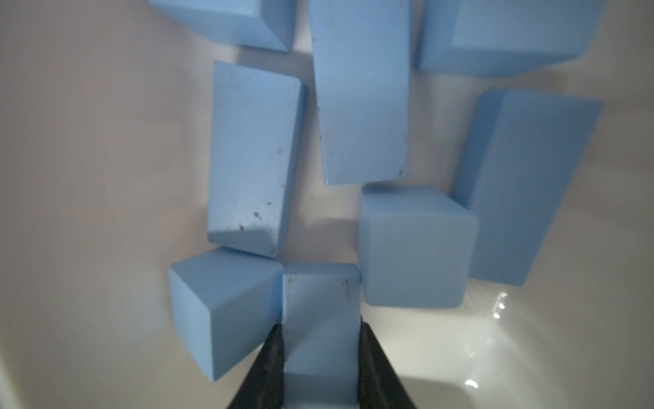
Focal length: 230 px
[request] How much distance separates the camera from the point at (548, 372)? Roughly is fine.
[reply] 9 cm
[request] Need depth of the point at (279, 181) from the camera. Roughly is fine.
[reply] 8 cm
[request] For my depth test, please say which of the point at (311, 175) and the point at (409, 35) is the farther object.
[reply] the point at (311, 175)
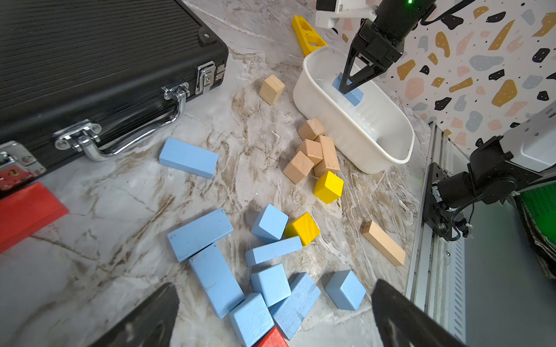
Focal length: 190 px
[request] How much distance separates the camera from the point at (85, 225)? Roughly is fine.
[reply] 18 cm
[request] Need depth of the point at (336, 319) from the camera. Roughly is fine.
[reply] 24 cm
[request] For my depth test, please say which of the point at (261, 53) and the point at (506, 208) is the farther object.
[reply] the point at (506, 208)
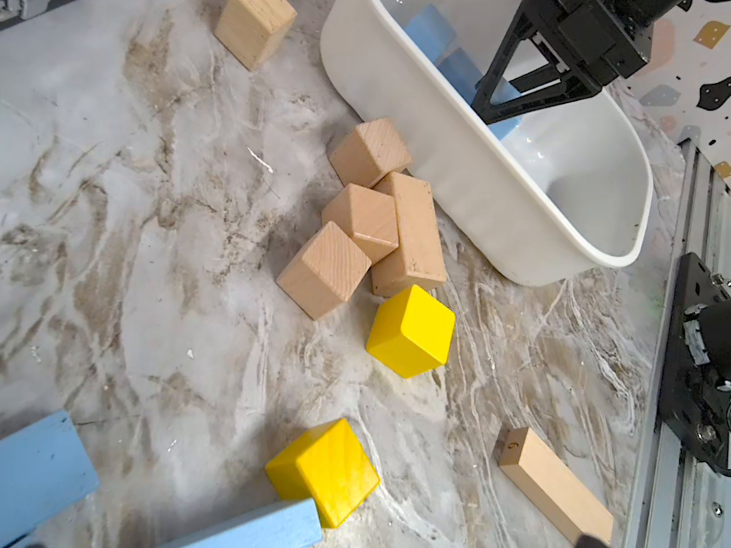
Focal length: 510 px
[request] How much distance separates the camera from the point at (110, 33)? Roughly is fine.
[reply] 25 cm
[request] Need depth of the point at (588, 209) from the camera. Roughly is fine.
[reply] 40 cm
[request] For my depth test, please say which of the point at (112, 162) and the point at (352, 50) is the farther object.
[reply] the point at (352, 50)
